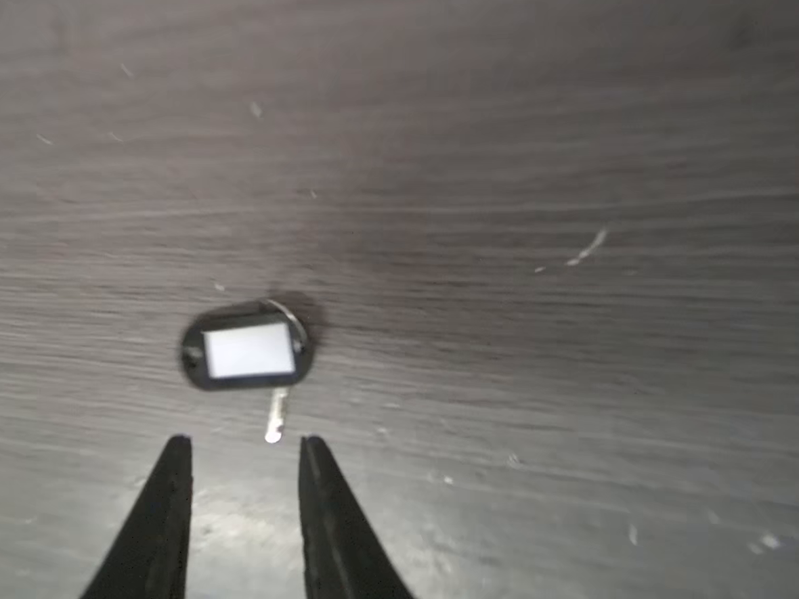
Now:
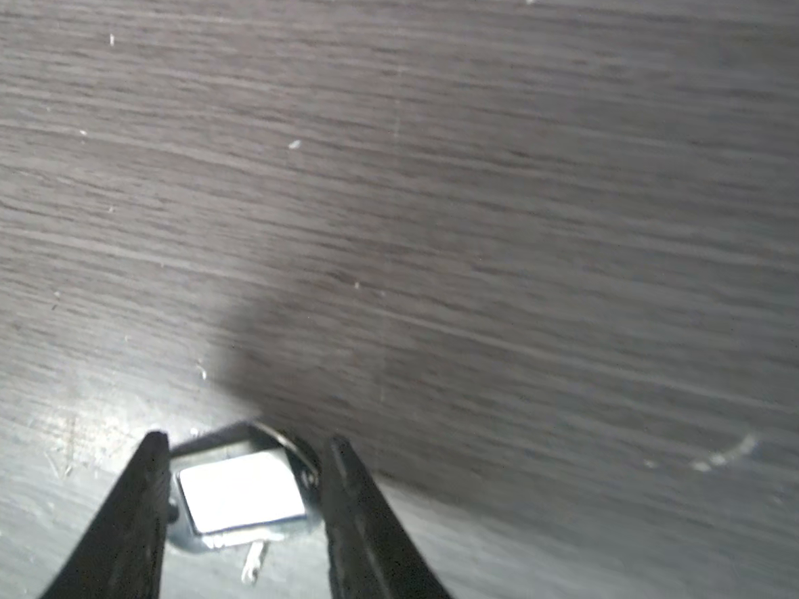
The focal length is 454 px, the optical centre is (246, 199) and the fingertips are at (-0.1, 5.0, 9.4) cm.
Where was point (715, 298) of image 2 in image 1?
[551, 141]
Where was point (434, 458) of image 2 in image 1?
[389, 306]
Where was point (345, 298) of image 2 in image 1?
[307, 206]
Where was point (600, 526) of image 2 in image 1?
[516, 326]
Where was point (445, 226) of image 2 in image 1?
[364, 138]
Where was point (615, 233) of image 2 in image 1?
[475, 114]
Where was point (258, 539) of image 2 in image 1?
[272, 397]
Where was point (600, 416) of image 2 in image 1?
[497, 243]
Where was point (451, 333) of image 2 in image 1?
[382, 211]
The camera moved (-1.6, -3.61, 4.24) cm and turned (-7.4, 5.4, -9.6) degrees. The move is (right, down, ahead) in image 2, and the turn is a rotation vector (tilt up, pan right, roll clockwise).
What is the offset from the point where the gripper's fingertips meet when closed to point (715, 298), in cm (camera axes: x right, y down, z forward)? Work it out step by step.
Match in image 1: (551, 141)
Lens distortion: small
Corrected for the turn = (551, 141) rotated by (7.4, -5.4, 9.6) degrees = (507, 132)
Shift in x = 507 - 715 = -208 px
Pixels from centre = 507 - 246 = 261 px
Depth = (focal length * move right - pixels from centre * move ahead) / shift = (454 * (-1.6) - 261 * 4.24) / (-208) = (-726.4 - 1106.64) / (-208) = -1833.04 / (-208) = 8.8 cm
Right of the camera = (x - centre x) * depth / focal length = (715 - 246) * 8.8 / 454 = 9.1 cm
Down from the camera = (y - centre y) * depth / focal length = (298 - 199) * 8.8 / 454 = 1.9 cm
From the fingertips = (right, down, depth) - fingertips = (9.1, 1.9, 8.8) - (-0.1, 5.0, 9.4) = (9.2, -3.1, -0.6) cm
Between the fingers? no
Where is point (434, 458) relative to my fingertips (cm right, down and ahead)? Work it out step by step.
Match in image 1: (389, 306)
Lens distortion: small
Corrected for the turn = (389, 306) rotated by (7.4, -5.4, 9.6) degrees = (327, 262)
Shift in y = 262 - 458 = -196 px
Pixels from centre = 262 - 199 = 63 px
Depth = (focal length * move down - pixels from centre * move ahead) / shift = (454 * (-3.61) - 63 * 4.24) / (-196) = (-1638.94 - 267.12) / (-196) = -1906.06 / (-196) = 9.7 cm
Right of the camera: about 4.1 cm
Down from the camera: about 5.2 cm
From the fingertips = (right, down, depth) - fingertips = (4.1, 5.2, 9.7) - (-0.1, 5.0, 9.4) = (4.2, 0.2, 0.3) cm
Between the fingers? maybe
